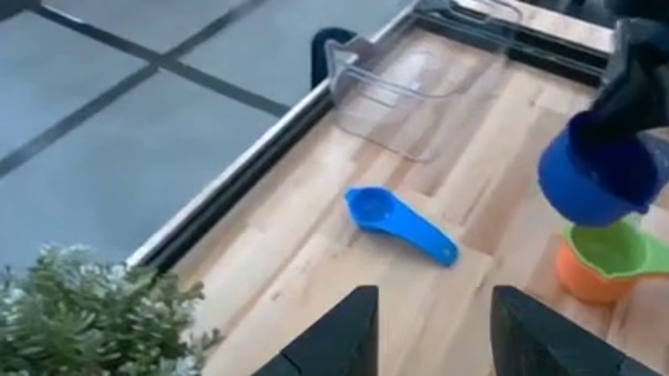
Work out how far left or right the potted plant at pixel [66, 339] is from the claw. Roughly is fine.
=> Around 17 centimetres to the left.
How far forward, along the gripper's axis, is the potted plant at pixel [66, 339] from the tips of the jaws? Roughly is fine.
=> Still 12 centimetres.
How far above or below the gripper's pointing line does the potted plant at pixel [66, 339] sit in the in-hand camera? Roughly is fine.
=> 9 centimetres down in the wrist view.
